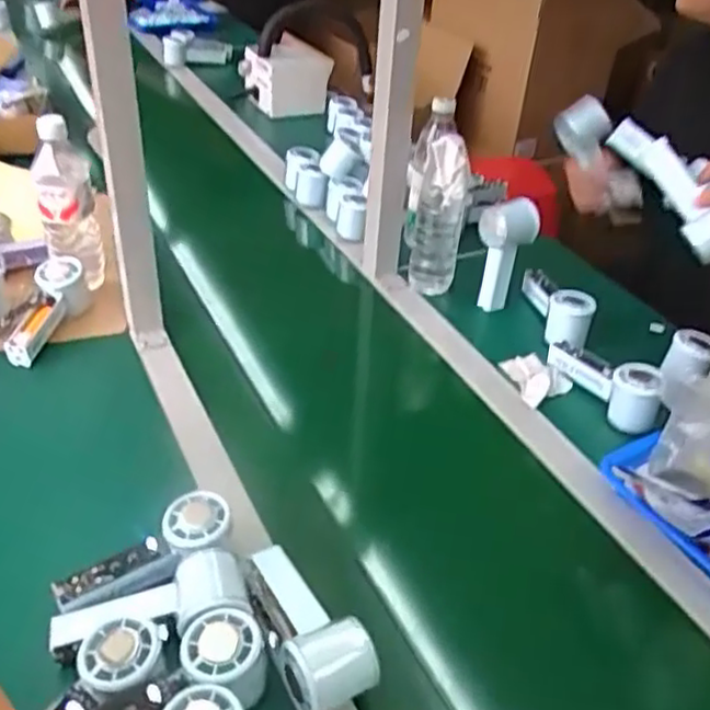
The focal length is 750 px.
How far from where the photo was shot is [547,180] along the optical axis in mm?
2131

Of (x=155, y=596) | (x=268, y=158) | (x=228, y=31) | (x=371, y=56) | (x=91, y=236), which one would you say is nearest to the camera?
(x=155, y=596)

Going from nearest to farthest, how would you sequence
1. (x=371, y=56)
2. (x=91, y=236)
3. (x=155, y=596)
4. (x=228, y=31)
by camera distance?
1. (x=155, y=596)
2. (x=91, y=236)
3. (x=371, y=56)
4. (x=228, y=31)

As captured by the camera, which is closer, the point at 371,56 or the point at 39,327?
the point at 39,327

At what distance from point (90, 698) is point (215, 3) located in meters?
1.914

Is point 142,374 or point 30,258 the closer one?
point 142,374

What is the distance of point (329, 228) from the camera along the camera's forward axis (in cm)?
114.8

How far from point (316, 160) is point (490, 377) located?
19.53 inches

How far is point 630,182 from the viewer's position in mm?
1080

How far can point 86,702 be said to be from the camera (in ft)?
1.704

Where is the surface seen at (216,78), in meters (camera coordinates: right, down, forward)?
(-0.306, -0.611, 1.644)

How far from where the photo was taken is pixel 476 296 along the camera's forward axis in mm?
1034

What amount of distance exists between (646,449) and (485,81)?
5.481 feet

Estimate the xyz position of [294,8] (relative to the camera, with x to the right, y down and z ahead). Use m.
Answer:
(-0.152, -0.865, 1.855)

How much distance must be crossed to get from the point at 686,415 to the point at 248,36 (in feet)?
5.224

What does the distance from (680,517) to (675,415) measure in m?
0.109

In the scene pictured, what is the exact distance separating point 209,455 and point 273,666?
29.7cm

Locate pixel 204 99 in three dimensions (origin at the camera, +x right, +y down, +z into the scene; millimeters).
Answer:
(-310, -527, 1535)

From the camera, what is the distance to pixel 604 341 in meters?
1.023

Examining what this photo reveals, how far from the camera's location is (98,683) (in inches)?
20.57

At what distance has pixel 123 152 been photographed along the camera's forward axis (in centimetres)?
78.4

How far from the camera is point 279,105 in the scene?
1672 mm

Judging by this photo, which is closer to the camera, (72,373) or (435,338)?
(72,373)
